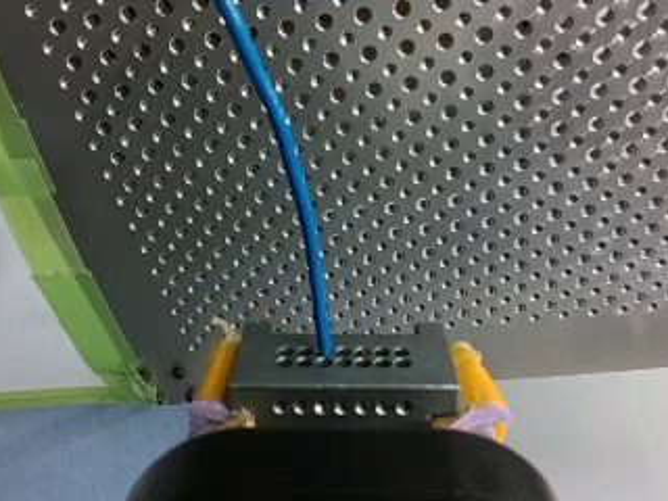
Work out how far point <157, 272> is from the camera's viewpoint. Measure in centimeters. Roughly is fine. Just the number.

45

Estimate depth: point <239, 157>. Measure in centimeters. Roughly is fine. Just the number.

38

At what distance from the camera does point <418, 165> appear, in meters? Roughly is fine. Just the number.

0.38

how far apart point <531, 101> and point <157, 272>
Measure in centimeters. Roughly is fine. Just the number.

27

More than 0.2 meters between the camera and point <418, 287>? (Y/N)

Y

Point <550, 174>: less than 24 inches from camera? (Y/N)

Y

